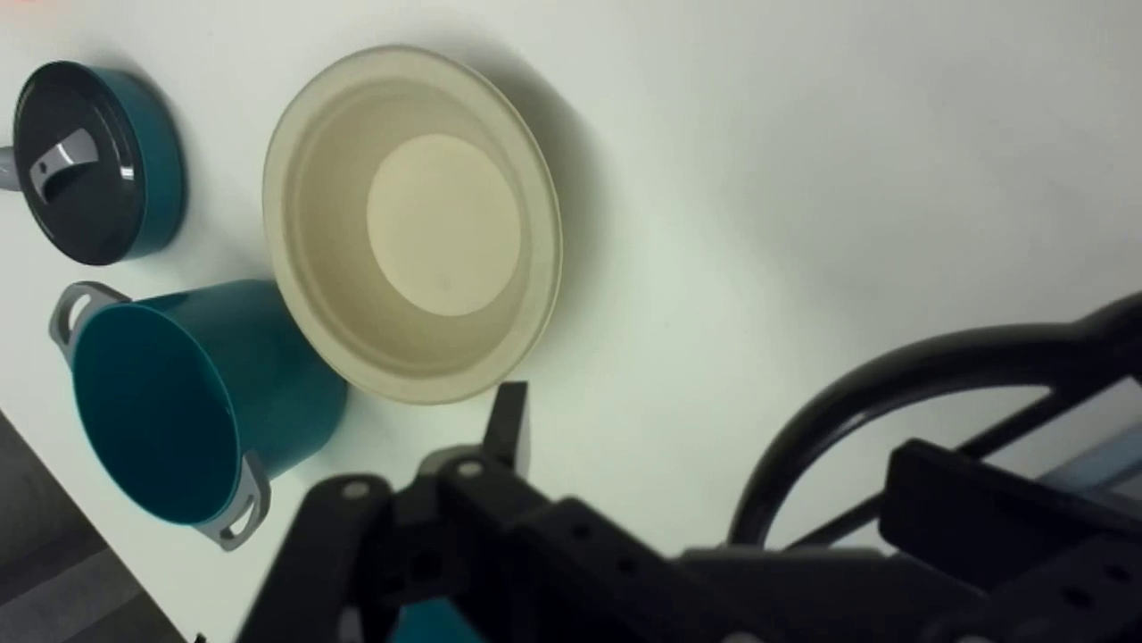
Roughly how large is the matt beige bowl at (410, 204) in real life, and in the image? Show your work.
Physical size ~ 15.4 cm
Opposite edges: (383, 47), (442, 402)
Apparent size = sqrt((442 - 383)**2 + (402 - 47)**2) = 360 px
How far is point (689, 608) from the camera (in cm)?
7.5
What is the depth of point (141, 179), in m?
0.359
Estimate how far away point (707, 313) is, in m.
0.282
